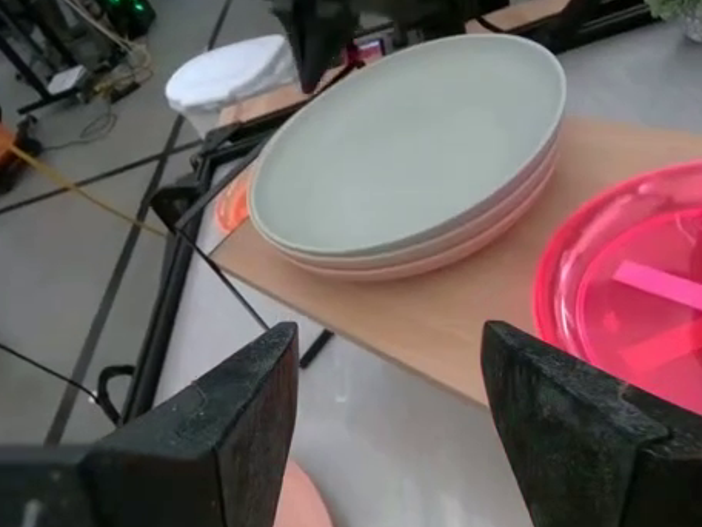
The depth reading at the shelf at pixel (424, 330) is 0.248 metres.
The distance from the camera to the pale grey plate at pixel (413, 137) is 0.339 metres.
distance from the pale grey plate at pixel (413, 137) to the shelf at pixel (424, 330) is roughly 0.149 metres
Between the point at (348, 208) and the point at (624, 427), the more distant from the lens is the point at (348, 208).
